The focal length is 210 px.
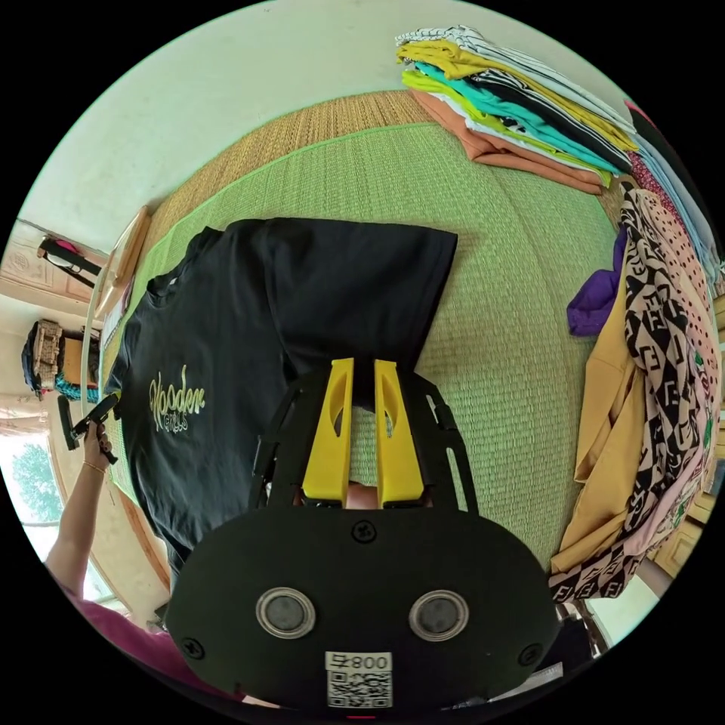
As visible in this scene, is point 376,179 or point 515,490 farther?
point 376,179

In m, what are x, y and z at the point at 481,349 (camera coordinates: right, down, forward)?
(0.122, -0.019, 0.202)

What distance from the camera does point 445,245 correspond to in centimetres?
21.0

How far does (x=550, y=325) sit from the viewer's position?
0.599 feet

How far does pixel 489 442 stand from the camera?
0.193 meters

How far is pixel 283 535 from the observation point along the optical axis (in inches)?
1.62

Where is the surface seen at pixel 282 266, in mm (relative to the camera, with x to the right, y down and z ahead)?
(-112, -135, 248)

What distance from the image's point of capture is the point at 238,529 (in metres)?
0.040

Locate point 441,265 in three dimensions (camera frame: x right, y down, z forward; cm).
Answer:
(8.5, -11.5, 21.2)

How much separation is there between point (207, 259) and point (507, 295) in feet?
1.546

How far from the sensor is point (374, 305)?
0.224 m

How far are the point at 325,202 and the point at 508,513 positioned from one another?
488mm

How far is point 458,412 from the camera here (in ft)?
0.667

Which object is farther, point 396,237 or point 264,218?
point 264,218

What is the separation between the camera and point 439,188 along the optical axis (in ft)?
0.733

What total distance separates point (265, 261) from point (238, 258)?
54 mm

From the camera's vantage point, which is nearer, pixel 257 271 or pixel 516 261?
pixel 516 261

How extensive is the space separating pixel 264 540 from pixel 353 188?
15.20 inches

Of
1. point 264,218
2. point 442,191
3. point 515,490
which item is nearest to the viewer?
point 515,490

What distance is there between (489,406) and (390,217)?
0.861 ft

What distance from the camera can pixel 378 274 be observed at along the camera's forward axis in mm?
221

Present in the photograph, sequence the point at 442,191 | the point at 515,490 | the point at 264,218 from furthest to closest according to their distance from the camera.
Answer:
the point at 264,218
the point at 442,191
the point at 515,490

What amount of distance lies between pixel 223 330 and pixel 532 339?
0.402m
